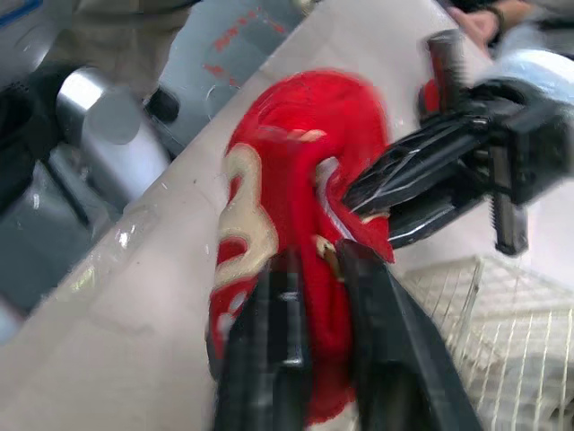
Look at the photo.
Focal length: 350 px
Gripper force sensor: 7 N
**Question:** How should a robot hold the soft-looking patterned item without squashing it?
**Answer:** Grip it gently but securely.

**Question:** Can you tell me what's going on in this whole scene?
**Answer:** Black gripper fingers are holding a red, shoe-like item with beige markings over a white surface. Another black gripper reaches in from the right and touches it. A pale wire basket sits nearby, with grey equipment and part of a person in the background.

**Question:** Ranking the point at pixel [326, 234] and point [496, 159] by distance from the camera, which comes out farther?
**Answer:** Out of the point at pixel [326, 234] and point [496, 159], the one further from the camera is point [496, 159].

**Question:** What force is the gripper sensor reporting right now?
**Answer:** 7 N

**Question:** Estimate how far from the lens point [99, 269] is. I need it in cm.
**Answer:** From where the picture was taken, point [99, 269] is about 21.9 cm away.

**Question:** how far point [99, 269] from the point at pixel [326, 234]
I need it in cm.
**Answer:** Measured point to point, point [99, 269] and the point at pixel [326, 234] are 17.7 cm apart.

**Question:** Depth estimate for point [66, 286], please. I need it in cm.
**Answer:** From the viewpoint of this photo, point [66, 286] is 20.9 cm away.

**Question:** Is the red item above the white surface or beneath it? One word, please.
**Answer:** Above

